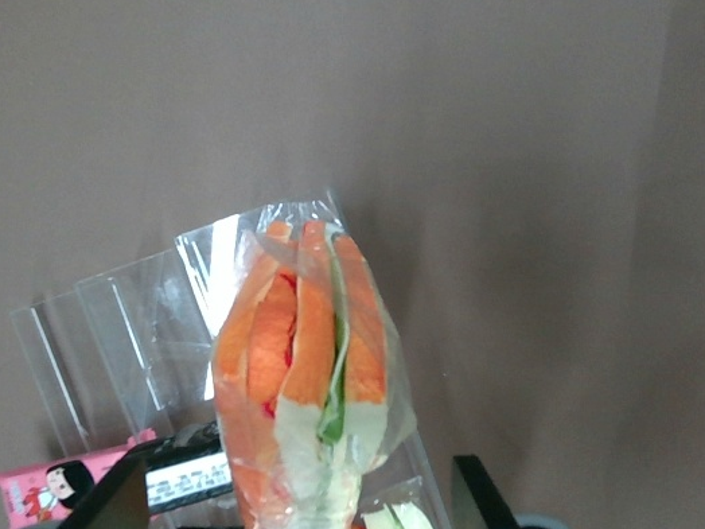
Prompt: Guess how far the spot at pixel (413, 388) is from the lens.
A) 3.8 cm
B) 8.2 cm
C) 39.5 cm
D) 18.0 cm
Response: C) 39.5 cm

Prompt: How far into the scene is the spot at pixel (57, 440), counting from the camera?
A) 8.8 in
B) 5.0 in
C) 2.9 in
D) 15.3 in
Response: D) 15.3 in

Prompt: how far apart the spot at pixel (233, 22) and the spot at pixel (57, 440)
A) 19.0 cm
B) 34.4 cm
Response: B) 34.4 cm

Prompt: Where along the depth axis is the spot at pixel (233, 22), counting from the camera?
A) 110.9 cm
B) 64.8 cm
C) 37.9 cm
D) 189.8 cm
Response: C) 37.9 cm

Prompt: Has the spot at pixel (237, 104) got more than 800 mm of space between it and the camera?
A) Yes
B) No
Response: B) No

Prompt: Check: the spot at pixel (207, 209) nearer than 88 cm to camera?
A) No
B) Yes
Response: B) Yes

